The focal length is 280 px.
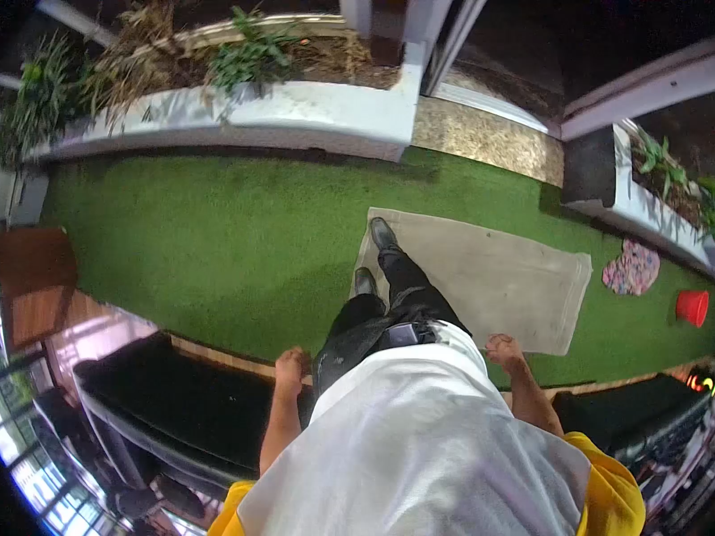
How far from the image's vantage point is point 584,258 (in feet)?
4.13

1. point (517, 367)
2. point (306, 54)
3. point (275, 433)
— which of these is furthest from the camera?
point (306, 54)

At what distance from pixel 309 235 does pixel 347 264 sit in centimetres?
23.1

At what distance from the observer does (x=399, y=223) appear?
1.30m

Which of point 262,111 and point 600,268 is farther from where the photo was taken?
point 600,268

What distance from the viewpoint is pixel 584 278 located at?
4.154 feet

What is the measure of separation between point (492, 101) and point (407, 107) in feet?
2.41

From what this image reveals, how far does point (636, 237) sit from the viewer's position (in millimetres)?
1162

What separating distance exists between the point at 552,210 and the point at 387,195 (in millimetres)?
949

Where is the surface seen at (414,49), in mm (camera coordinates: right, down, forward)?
(181, -758, 718)

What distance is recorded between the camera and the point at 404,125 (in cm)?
78.9

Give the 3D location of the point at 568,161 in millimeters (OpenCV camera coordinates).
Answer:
(1198, -605, 1144)

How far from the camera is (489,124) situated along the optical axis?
1.17 m

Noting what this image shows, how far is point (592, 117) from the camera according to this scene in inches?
34.54

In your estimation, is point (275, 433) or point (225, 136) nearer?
point (275, 433)

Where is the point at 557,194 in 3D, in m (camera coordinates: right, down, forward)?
(1.138, -0.416, 1.229)

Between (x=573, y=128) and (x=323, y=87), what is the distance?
1344mm

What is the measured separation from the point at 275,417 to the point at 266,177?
45.09 inches

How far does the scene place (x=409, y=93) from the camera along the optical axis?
30.52 inches

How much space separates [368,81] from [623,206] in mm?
1219

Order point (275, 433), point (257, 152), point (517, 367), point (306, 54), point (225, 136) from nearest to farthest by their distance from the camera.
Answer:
point (275, 433)
point (517, 367)
point (306, 54)
point (225, 136)
point (257, 152)

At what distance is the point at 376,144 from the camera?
105.2cm
